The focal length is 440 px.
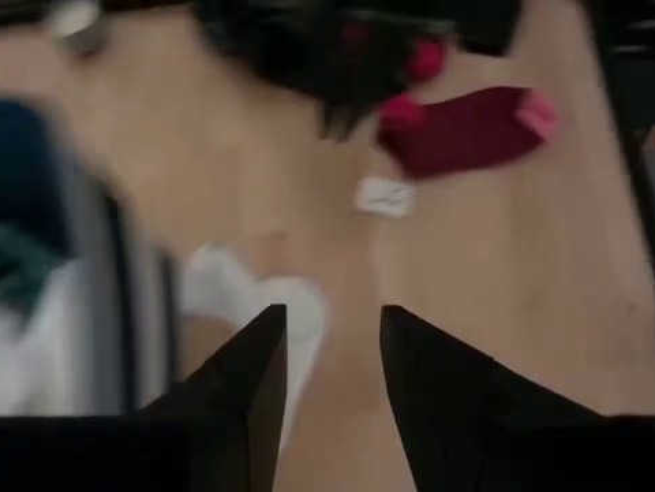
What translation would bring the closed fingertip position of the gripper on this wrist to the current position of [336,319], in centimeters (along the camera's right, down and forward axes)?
(0.5, 4.9, 31.2)

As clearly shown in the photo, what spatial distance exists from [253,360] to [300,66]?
45.5 cm

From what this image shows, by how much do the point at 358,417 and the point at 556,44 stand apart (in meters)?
0.448

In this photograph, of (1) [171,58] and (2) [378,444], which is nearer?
(2) [378,444]

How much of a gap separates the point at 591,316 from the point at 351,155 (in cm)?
27.4

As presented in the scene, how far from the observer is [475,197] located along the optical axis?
1.488 ft

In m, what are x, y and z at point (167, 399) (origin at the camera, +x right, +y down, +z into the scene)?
(-0.023, 0.022, 0.061)

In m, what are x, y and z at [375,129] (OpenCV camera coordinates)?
(0.051, -0.124, 0.478)

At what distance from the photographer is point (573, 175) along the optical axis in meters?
0.457

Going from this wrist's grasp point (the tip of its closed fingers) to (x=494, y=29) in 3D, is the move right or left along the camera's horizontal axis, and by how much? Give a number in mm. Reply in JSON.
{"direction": "right", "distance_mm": 96}

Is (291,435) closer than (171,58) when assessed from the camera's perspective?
Yes

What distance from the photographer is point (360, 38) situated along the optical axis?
28.5cm

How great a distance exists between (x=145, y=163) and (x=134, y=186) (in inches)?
1.14

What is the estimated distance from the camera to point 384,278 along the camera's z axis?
432mm

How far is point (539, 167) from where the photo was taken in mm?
461

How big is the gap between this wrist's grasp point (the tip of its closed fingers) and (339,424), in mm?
318

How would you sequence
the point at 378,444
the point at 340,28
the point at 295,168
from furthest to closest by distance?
the point at 295,168 > the point at 378,444 > the point at 340,28

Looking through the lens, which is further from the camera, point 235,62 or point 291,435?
point 235,62

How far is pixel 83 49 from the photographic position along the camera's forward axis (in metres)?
0.512

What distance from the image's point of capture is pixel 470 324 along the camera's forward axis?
41.8 centimetres

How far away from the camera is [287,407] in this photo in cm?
40.0

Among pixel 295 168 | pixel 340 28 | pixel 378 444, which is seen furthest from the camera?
pixel 295 168

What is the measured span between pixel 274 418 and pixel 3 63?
63.5 centimetres

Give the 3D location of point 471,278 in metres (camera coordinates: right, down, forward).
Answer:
(0.136, 0.031, 0.431)

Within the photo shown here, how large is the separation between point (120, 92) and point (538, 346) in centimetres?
51.6

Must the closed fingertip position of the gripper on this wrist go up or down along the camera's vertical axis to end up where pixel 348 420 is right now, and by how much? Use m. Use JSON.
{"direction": "down", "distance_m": 0.136}

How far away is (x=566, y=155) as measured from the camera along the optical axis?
0.464m
